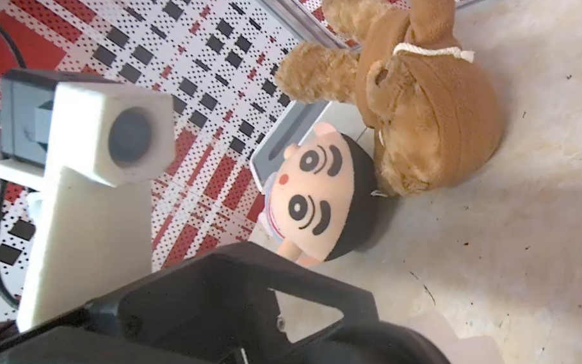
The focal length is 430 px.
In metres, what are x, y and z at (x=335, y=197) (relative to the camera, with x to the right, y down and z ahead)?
(0.045, 0.014, 0.413)

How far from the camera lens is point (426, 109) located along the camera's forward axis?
0.326 m

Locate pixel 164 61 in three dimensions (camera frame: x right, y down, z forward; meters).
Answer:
(-0.172, -0.165, 0.717)

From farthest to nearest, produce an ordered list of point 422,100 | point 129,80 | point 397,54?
point 129,80 > point 397,54 > point 422,100

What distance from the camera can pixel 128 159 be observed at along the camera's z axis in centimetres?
17.2

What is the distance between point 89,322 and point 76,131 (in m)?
0.059

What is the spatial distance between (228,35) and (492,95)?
51.9cm

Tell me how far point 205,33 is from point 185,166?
196mm

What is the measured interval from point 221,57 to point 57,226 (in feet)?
2.045

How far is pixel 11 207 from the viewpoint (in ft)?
2.067

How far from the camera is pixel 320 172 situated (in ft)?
1.359

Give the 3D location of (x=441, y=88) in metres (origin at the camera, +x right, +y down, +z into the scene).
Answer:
(0.120, -0.070, 0.326)

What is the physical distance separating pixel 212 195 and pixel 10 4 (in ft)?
1.054

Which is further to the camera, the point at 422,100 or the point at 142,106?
the point at 422,100

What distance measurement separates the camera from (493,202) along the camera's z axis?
311 mm

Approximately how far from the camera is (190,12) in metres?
0.733

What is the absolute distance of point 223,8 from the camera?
2.479ft

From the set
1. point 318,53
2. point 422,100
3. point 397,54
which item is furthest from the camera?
point 318,53

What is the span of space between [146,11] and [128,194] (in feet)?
1.919

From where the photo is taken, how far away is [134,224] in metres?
0.188

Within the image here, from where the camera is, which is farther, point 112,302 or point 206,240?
point 206,240

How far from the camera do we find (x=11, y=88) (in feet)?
0.579

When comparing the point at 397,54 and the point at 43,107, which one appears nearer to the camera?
the point at 43,107
